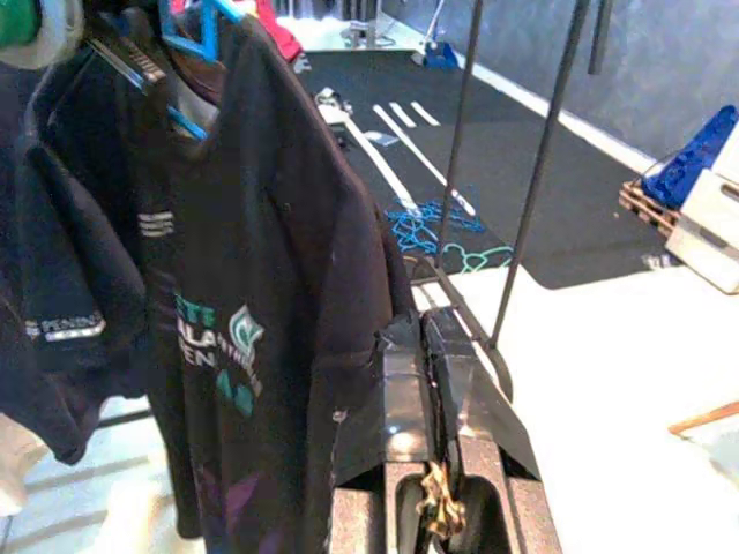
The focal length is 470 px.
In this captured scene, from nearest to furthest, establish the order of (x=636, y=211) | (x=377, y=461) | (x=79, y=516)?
1. (x=377, y=461)
2. (x=79, y=516)
3. (x=636, y=211)

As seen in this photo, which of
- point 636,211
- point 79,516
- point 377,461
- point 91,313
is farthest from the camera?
point 636,211

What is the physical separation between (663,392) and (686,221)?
60.1 cm

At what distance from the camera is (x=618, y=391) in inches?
39.72

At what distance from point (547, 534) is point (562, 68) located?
69.0cm

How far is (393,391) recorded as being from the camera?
0.243ft

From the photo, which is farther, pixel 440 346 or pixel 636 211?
pixel 636 211

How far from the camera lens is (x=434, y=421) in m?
0.070

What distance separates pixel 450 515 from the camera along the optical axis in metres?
0.065

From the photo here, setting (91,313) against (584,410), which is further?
(584,410)

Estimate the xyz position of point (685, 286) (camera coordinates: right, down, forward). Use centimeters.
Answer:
(87.4, 4.0, 129.1)

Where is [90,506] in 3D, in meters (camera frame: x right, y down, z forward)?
(-0.481, 0.402, 0.803)

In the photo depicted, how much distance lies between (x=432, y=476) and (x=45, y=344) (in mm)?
494

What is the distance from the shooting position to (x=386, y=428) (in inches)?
2.71

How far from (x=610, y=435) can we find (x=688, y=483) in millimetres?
145

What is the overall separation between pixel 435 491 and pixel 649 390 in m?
1.148

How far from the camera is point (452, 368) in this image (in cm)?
7.9

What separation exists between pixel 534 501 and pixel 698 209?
5.089ft

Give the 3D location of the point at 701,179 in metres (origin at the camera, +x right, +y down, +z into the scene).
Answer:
(0.921, -0.258, 1.294)

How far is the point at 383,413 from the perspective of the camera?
71 mm

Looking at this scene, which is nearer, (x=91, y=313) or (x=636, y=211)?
(x=91, y=313)

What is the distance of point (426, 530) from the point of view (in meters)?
0.065

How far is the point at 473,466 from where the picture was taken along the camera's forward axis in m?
0.064
